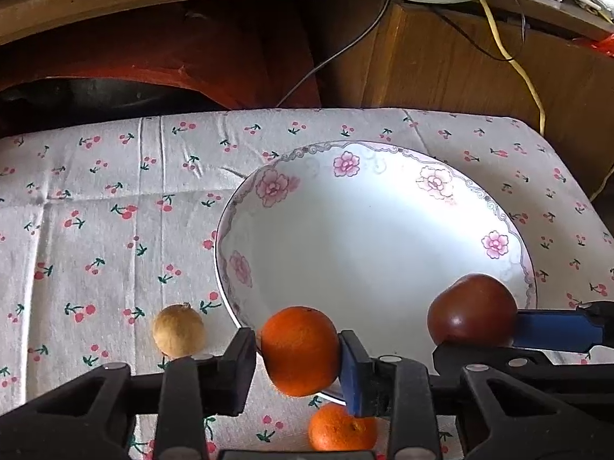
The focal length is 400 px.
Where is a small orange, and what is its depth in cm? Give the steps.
Pixel: (301, 351)
Edge pixels: (288, 307), (313, 393)
Size in the image = √((313 − 288)² + (393 − 307)²) = 90 px
Actual size ≈ 3.3 cm
Distance = focal length × actual size ÷ size in the image = 400 × 3.3 ÷ 90 = 14.7 cm
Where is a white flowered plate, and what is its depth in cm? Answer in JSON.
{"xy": [358, 232], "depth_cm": 25.0}
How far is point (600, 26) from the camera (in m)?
0.308
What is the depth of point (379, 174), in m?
0.270
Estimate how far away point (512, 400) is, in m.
0.079
